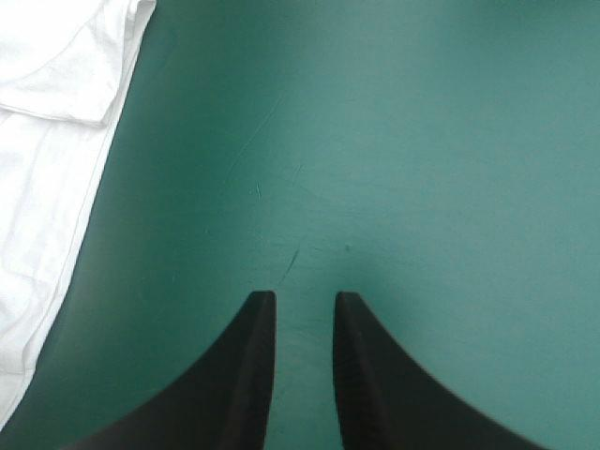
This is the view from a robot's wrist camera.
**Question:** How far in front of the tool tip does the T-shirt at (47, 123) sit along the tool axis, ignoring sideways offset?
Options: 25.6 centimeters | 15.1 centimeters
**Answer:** 25.6 centimeters

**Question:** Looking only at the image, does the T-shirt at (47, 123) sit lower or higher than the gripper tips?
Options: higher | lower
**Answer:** higher

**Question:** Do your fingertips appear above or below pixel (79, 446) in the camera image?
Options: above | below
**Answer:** above

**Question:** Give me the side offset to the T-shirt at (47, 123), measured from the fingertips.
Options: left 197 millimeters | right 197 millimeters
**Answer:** left 197 millimeters

